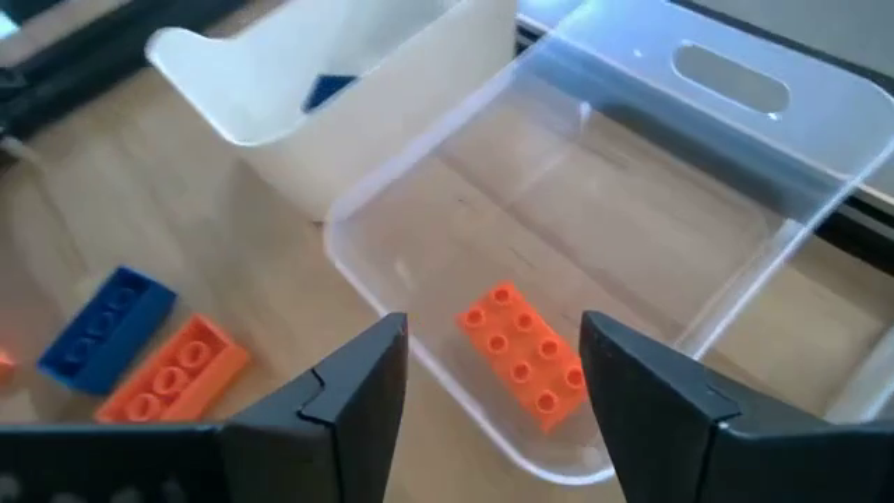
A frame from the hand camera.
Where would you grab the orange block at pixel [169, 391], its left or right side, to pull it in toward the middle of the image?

right

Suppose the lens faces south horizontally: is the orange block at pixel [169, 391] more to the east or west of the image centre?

east

